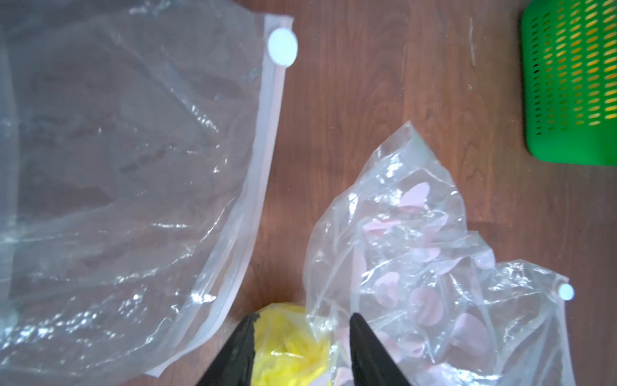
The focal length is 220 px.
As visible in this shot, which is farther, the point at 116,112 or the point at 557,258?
the point at 557,258

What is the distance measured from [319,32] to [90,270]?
10.03 inches

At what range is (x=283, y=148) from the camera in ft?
0.628

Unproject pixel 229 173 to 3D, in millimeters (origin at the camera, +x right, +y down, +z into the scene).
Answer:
(-61, -19, 177)

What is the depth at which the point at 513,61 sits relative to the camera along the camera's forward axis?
28.1cm

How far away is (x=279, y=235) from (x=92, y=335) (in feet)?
0.487

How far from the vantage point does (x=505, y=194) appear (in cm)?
28.5

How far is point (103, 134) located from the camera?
149 millimetres

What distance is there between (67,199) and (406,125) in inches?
11.50

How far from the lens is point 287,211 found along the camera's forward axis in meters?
0.195

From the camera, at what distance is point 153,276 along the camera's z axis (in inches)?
6.42

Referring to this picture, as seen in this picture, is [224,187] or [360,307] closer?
[224,187]

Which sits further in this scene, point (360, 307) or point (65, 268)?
point (360, 307)

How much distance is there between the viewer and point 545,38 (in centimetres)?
25.6

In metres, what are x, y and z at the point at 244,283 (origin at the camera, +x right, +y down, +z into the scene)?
(-0.052, 0.069, 0.185)

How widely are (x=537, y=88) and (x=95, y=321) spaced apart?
1.646 feet

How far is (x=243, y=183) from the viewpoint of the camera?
0.181 m

